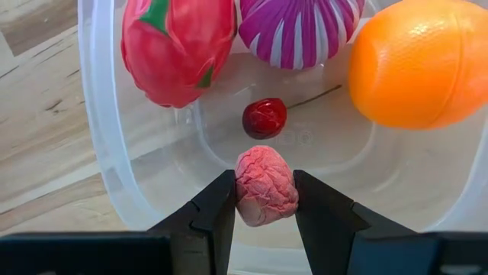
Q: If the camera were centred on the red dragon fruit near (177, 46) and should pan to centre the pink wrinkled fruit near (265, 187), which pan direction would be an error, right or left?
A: Left
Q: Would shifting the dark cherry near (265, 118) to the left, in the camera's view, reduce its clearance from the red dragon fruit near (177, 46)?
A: Yes
